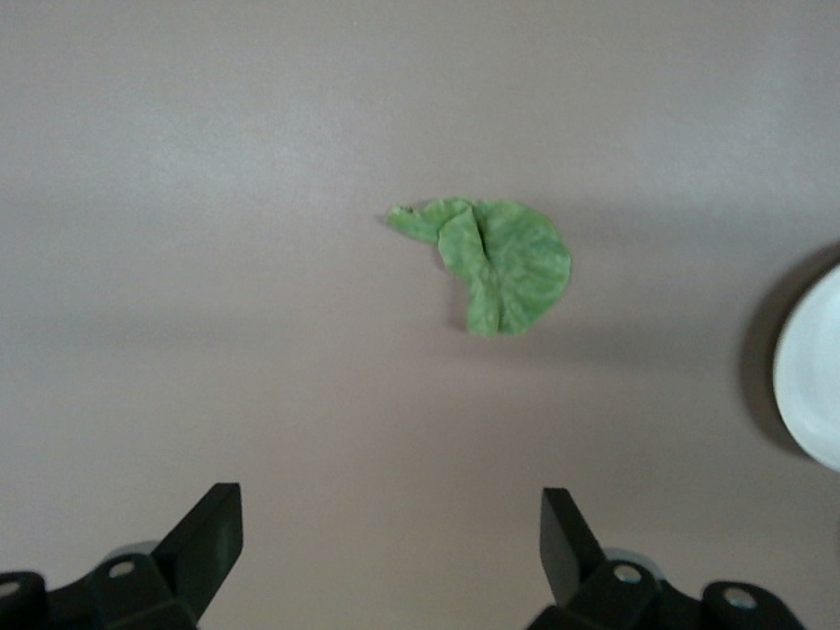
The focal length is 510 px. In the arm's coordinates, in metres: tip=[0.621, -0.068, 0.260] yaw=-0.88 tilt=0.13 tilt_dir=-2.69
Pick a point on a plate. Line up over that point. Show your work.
Plate: pixel (806, 366)
Where the gripper would land: (421, 327)
Offset right in the image ≈ 0.312 m
Offset up in the image ≈ -0.035 m
Image right, in the arm's axes = (cos(yaw), sin(yaw)) = (cos(-0.88), sin(-0.88)) = (0.637, -0.771)
Image up, in the arm's axes = (-sin(yaw), cos(yaw)) = (0.771, 0.637)
Move = offset right · image right + offset up · image up = 0.312 · (0.637, -0.771) + (-0.035) · (0.771, 0.637) = (0.172, -0.263) m
New position = tip + move = (0.621, -0.068) + (0.172, -0.263) = (0.793, -0.331) m
Length of the move = √(0.172² + (-0.263)²) = 0.314 m
Lined up to begin with (within 0.02 m)? 0.314 ≥ 0.02, so no
